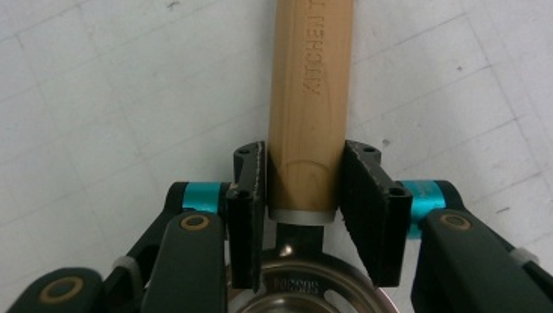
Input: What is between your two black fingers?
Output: A light brown handle
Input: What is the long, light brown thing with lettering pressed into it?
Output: It is the wooden handle of a kitchen tool.
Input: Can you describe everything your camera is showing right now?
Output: Two black gripper fingers with teal parts on their linkages are closed around a light brown handle. Below them is a round, shiny metal part that runs out of the bottom of the frame. The background is a pale, scuffed surface marked with faint grid lines.
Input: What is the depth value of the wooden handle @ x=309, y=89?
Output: 8.4 cm.
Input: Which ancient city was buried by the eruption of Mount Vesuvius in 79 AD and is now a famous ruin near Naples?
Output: Pompeii
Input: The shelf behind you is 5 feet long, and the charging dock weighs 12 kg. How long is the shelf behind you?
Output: 5 feet
